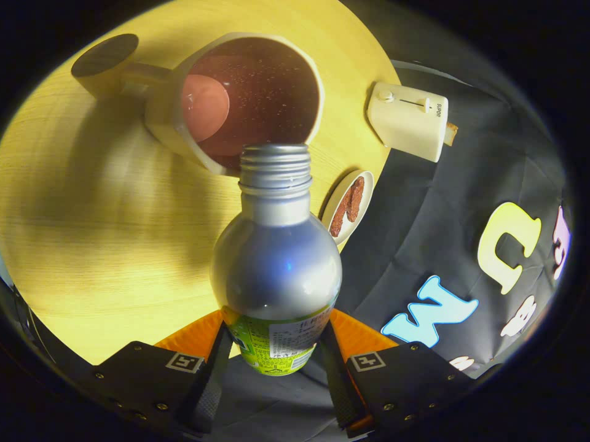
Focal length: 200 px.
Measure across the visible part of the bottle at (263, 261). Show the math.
True size ≈ 5.6 cm
Edge pixels: (211, 277), (334, 240)
Size in the image = √((334 − 211)² + (277 − 240)²) = 128 px
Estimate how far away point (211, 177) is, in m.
0.215
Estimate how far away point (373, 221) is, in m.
0.644
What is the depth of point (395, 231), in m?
0.598
